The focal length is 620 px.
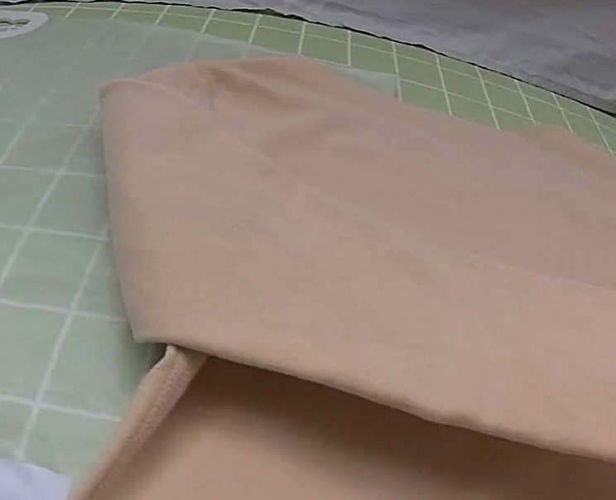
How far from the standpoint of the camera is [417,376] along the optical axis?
21.4 centimetres

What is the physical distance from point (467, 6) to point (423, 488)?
1.505ft

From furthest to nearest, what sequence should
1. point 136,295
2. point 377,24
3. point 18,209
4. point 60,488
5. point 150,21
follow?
point 377,24 > point 150,21 > point 18,209 > point 136,295 > point 60,488

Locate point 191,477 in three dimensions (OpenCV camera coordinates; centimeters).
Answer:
(-4.1, 8.0, 20.6)

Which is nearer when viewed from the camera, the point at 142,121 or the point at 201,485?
the point at 201,485

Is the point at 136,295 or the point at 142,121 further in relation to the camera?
the point at 142,121

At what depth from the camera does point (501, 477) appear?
231 millimetres

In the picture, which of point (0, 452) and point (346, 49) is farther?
point (346, 49)

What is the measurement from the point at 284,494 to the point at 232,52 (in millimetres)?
339

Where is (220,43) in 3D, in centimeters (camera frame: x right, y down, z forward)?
(-6.2, -16.1, 45.5)

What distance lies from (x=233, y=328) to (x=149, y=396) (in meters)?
0.039

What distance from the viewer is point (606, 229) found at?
1.275ft

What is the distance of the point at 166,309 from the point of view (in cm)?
22.4

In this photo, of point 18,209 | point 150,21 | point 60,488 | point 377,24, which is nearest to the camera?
point 60,488

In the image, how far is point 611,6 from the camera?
50.2 cm

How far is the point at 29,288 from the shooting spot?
0.259m

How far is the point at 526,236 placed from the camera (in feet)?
1.172

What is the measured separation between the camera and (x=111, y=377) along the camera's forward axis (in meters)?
0.234

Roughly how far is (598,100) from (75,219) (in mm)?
486

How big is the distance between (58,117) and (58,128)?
0.039 ft

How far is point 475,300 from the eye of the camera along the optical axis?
0.251 meters

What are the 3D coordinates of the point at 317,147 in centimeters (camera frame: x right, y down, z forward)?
(0.6, -6.3, 37.5)

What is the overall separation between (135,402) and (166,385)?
0.013 m
